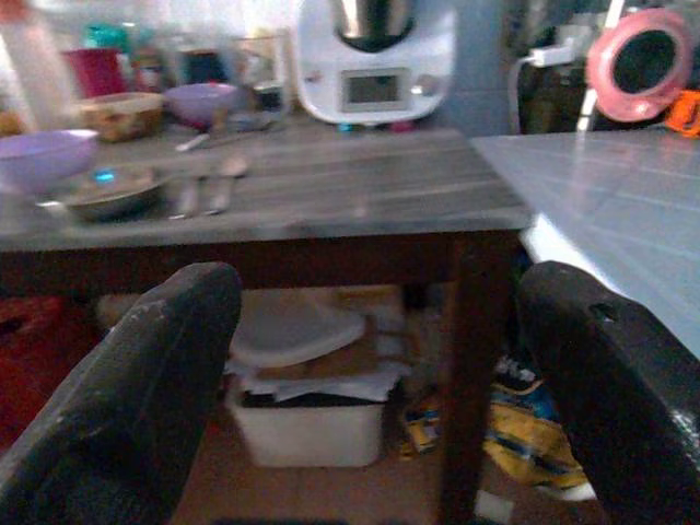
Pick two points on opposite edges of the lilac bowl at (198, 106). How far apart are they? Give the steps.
Actual size ≈ 12.3 cm
Edges: (168, 106), (235, 106)
Size in pixels = 235 − 168 = 67 px
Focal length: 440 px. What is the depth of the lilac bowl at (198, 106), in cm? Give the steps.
Depth = focal length × actual size / size in pixels = 440 × 12.3 / 67 = 80.8 cm
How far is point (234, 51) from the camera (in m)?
0.94
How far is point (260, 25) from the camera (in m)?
0.92
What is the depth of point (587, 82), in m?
0.66
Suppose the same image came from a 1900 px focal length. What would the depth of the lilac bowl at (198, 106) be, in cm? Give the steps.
Depth = focal length × actual size / size in pixels = 1900 × 12.3 / 67 = 348.8 cm
